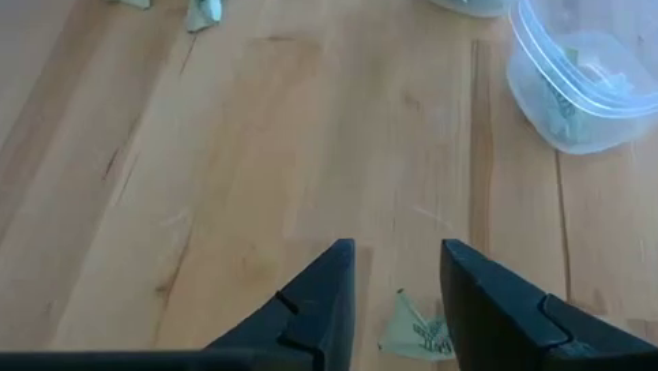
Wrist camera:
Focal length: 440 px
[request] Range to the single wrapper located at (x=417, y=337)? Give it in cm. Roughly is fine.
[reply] Close to 19 cm.
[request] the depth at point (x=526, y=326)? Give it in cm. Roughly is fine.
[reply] Roughly 6 cm.
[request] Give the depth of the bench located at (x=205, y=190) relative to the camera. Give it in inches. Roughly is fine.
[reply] Estimated at 9 in.
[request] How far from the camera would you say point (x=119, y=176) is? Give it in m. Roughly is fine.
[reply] Looks like 0.23 m.
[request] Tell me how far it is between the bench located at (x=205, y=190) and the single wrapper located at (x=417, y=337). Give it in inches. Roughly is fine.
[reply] They're about 5 in apart.
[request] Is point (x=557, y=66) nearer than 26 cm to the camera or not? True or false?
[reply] True.
